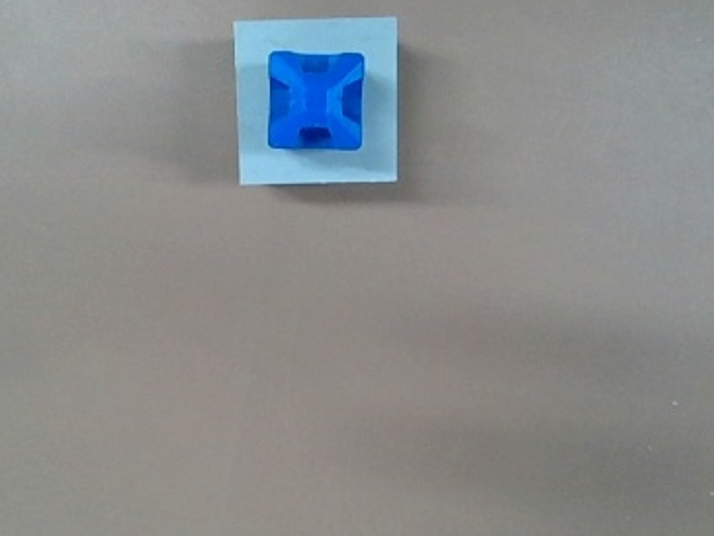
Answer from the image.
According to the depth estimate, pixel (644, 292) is 536 mm from the camera.
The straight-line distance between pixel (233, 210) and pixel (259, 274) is 48 mm.
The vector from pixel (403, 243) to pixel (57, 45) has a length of 265 mm.
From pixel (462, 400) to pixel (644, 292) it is 146 mm.
